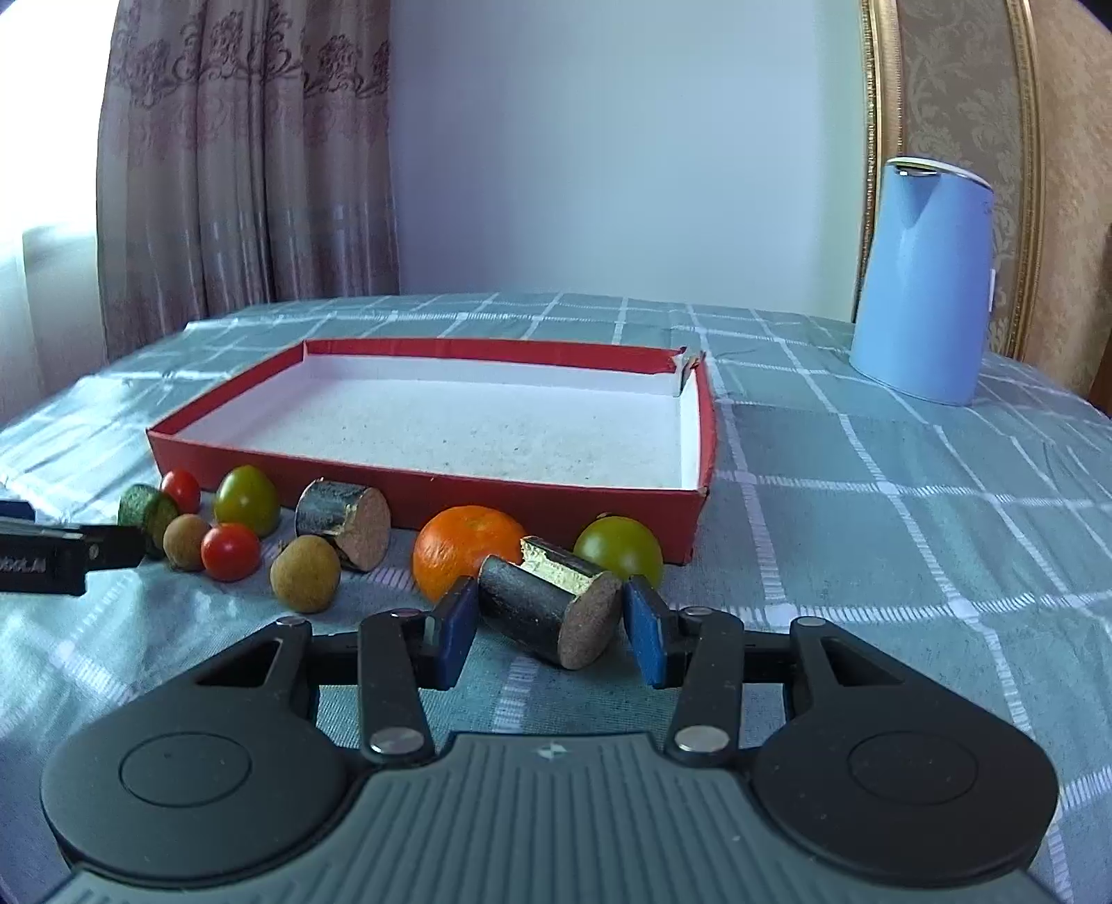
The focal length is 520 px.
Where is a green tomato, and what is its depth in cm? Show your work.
Location: (619, 544)
Edge pixels: (587, 527), (663, 568)
Size in pixels = √((663 - 587)² + (568 - 527)²) = 86 px
Actual size ≈ 3.0 cm
Distance = focal length × actual size / size in pixels = 520 × 3.0 / 86 = 18.1 cm
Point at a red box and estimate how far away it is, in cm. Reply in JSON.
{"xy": [554, 400], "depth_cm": 35.8}
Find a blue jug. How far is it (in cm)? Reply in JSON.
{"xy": [924, 306], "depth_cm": 37.5}
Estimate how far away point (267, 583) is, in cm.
19.0
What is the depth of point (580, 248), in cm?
118.3
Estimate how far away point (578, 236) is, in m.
1.172
